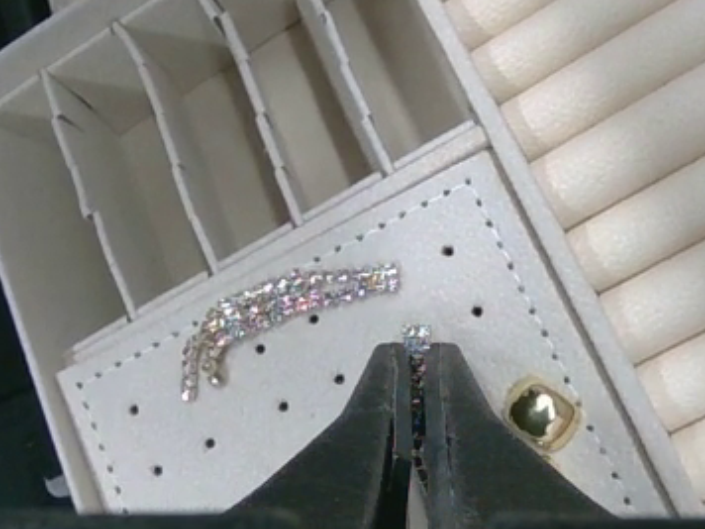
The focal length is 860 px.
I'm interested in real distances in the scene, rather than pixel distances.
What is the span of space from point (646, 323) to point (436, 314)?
3.7 centimetres

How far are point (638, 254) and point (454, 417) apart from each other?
6.3cm

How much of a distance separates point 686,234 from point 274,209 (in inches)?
3.73

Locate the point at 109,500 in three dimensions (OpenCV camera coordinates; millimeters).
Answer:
(-46, 45, 168)

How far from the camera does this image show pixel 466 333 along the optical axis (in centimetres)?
15.2

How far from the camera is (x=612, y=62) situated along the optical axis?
0.156 metres

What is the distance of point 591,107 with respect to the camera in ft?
0.514

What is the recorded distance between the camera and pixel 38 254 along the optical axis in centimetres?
18.8

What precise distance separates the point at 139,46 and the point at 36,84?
0.023m

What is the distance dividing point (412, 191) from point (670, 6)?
5.9 cm

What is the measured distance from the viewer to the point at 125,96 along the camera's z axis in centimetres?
20.6

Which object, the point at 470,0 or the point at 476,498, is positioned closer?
the point at 476,498

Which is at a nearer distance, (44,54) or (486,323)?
(486,323)

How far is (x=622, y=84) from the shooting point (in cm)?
15.5

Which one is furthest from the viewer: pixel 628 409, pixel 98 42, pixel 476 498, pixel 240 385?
pixel 98 42

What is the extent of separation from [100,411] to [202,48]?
8.6 centimetres

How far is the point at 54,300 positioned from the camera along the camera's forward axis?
0.608 feet

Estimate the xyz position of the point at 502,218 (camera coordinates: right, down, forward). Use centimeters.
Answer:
(2.7, -0.8, 15.4)

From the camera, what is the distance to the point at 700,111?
0.148 meters

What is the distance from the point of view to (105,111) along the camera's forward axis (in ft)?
0.690

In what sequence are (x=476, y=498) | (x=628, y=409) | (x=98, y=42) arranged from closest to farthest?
(x=476, y=498) → (x=628, y=409) → (x=98, y=42)

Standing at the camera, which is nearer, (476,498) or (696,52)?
(476,498)

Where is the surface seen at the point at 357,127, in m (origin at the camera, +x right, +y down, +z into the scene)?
(0.001, -0.028, 0.175)
